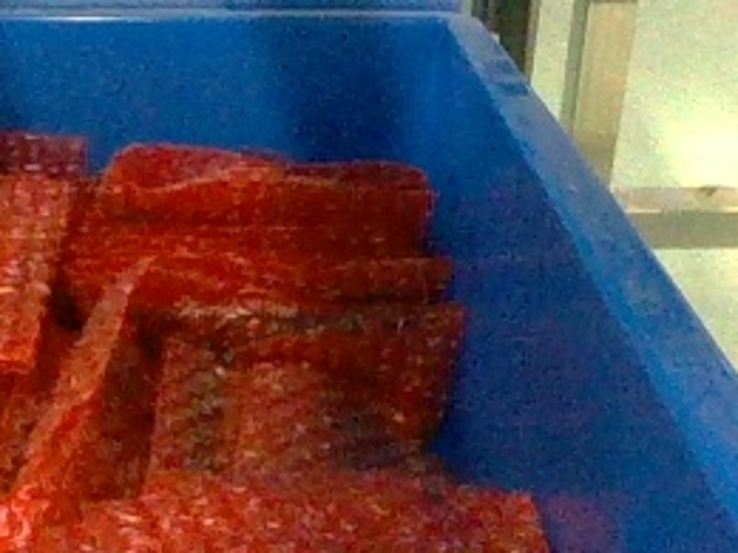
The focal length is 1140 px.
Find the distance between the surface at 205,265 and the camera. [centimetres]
42.5

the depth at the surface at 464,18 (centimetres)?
52.7

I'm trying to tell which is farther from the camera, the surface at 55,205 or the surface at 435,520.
surface at 55,205

